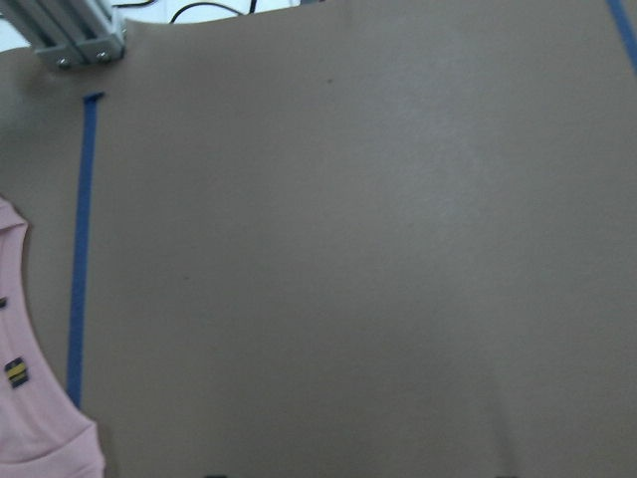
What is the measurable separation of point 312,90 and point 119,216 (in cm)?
16.5

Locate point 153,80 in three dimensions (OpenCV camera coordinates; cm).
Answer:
(-12.9, -12.3, 35.8)

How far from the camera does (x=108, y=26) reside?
0.34m

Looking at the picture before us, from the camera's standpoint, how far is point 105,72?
1.199 ft

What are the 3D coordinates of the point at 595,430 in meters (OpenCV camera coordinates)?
(0.149, 0.104, 0.247)

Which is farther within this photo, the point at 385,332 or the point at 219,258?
the point at 219,258

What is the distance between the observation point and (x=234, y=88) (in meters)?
0.35

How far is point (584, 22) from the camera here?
33.5cm

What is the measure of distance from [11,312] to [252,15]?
282 mm

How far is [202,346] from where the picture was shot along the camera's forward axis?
0.28 m

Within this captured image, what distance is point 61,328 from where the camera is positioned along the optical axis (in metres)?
0.30

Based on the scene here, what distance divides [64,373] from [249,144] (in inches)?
7.56

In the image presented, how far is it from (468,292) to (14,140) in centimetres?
35.1

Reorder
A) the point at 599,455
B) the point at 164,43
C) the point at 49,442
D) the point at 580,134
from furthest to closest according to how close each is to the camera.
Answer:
the point at 164,43 → the point at 580,134 → the point at 49,442 → the point at 599,455

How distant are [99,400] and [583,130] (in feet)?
1.17

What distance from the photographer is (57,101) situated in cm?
36.2

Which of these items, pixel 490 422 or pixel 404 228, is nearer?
pixel 490 422

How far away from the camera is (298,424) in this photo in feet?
0.86

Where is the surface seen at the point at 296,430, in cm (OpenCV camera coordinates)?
(-1.3, 11.0, 26.3)

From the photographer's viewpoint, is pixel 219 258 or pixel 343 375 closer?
pixel 343 375

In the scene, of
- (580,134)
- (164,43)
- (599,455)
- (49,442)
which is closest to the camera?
(599,455)

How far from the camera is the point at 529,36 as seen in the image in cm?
33.6

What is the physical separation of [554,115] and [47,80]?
1.266 ft
